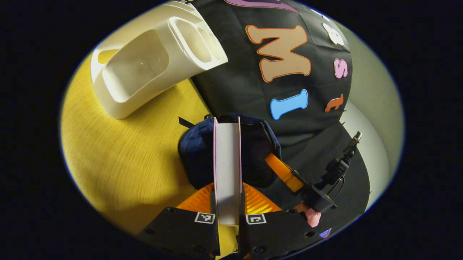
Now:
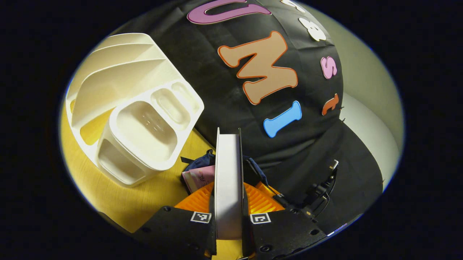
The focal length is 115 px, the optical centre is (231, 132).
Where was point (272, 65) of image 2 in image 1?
[291, 50]
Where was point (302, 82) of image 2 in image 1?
[314, 73]
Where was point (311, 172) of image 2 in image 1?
[306, 163]
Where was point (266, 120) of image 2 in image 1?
[274, 99]
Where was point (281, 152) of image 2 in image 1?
[279, 139]
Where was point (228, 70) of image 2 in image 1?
[250, 45]
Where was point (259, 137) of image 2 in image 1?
[263, 116]
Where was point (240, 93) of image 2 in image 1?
[256, 68]
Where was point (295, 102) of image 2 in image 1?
[304, 90]
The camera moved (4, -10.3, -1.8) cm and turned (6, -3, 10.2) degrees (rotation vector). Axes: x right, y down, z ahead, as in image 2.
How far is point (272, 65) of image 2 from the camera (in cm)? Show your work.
In image 1: (291, 50)
Lens distortion: too large to triangulate
Estimated depth ≈ 39.0 cm
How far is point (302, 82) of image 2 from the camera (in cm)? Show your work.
In image 1: (314, 73)
Lens distortion: too large to triangulate
Estimated depth ≈ 47.2 cm
